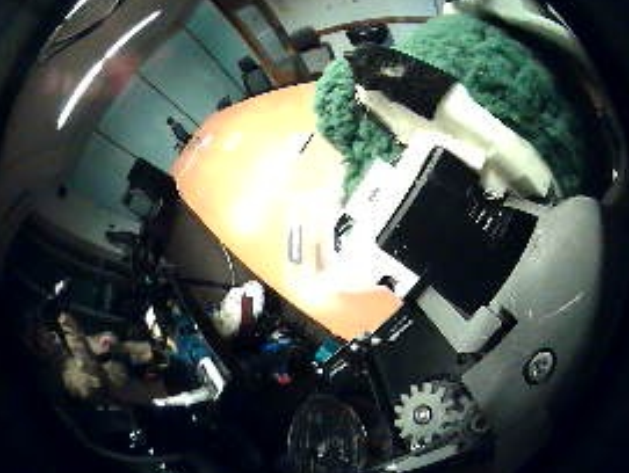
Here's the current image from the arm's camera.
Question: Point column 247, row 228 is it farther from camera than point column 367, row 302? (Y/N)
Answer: Y

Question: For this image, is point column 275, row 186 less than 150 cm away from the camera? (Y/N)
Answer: Y

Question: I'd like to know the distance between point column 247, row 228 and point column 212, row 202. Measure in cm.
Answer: 47.3

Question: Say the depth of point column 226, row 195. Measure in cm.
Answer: 102.8

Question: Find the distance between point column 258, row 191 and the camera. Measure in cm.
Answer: 89.7

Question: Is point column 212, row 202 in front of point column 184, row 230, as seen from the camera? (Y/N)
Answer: Y

